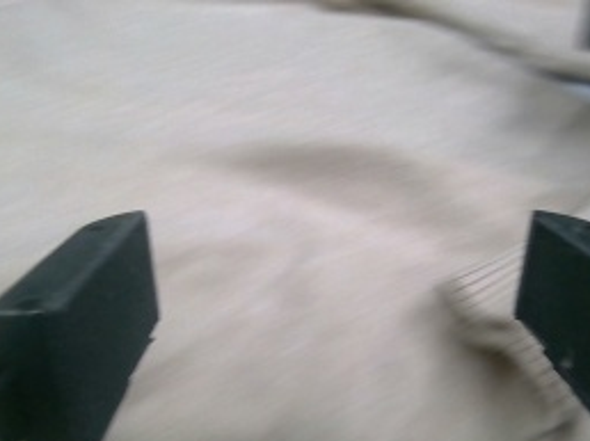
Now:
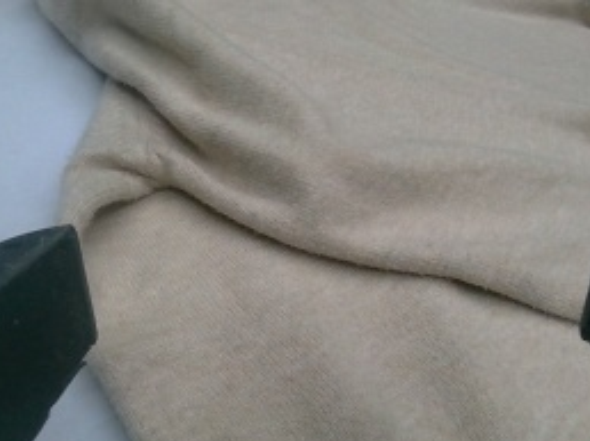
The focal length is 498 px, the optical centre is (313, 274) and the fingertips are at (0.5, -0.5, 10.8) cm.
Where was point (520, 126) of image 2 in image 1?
[172, 176]
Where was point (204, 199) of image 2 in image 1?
out of view
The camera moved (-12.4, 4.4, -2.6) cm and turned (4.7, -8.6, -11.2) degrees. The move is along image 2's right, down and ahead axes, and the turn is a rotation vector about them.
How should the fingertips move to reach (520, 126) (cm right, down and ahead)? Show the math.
Same point in image 1: (172, 176)
Lens distortion: small
Corrected for the turn = (172, 176) rotated by (-4.7, 8.6, 11.2) degrees = (268, 203)
Disparity in x = 268 - 520 = -252 px
Pixels from centre = 268 - 313 = -45 px
Depth = (focal length * move right - pixels from centre * move ahead) / disparity = (498 * (-12.4) - (-45) * (-2.6)) / (-252) = (-6175.2 - 117) / (-252) = -6292.2 / (-252) = 25.0 cm
Right of the camera = (x - centre x) * depth / focal length = (520 - 313) * 25.0 / 498 = 10.4 cm
Down from the camera = (y - centre y) * depth / focal length = (126 - 274) * 25.0 / 498 = -7.4 cm
From the fingertips = (right, down, depth) - fingertips = (10.4, -7.4, 25.0) - (0.5, -0.5, 10.8) = (9.9, -6.9, 14.2) cm
Between the fingers? no
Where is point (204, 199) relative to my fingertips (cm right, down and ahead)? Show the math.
Same point in image 1: out of view, so can't triangulate
Depth ≈ 16.7 cm
Right of the camera = (x - centre x) * depth / focal length = (204 - 313) * 16.7 / 498 = -3.7 cm
Down from the camera = (y - centre y) * depth / focal length = (199 - 274) * 16.7 / 498 = -2.5 cm
From the fingertips = (right, down, depth) - fingertips = (-3.7, -2.5, 16.7) - (0.5, -0.5, 10.8) = (-4.2, -2.0, 5.9) cm
Between the fingers? no
